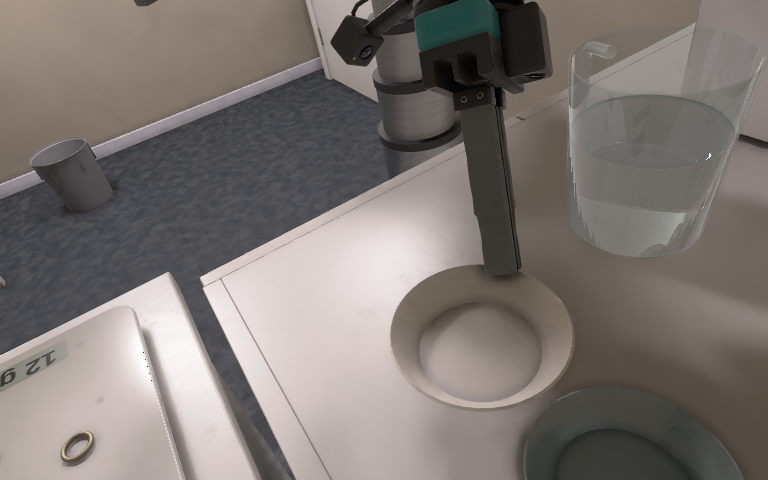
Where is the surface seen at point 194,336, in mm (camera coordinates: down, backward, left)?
(80, -406, 156)

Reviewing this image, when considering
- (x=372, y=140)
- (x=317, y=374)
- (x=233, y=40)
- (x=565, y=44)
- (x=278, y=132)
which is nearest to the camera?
(x=317, y=374)

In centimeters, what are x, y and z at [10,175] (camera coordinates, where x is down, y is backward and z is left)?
(-32.5, -247.7, 188.2)

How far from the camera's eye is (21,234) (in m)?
2.190

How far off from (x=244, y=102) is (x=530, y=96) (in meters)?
1.792

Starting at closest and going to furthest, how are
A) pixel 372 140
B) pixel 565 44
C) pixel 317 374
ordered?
1. pixel 317 374
2. pixel 565 44
3. pixel 372 140

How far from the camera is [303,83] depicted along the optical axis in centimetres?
294.0

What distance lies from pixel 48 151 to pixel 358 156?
139.5cm

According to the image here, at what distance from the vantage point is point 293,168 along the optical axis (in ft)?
7.204

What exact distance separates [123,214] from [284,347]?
2.086m

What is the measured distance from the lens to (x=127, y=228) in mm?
2067

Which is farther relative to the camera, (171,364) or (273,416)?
(171,364)

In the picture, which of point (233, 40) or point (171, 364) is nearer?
point (171, 364)

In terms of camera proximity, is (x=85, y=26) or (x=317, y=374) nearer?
(x=317, y=374)

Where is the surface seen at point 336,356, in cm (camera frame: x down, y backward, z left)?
(8.6, -36.4, 3.5)

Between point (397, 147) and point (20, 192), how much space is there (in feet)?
8.190

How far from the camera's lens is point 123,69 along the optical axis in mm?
2517

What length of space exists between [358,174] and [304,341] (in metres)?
1.717

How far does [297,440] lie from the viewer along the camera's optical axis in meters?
0.318

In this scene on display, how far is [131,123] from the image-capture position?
104.63 inches

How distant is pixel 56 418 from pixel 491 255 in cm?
31.9

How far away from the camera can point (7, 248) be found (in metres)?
2.121

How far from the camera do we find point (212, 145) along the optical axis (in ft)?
8.280
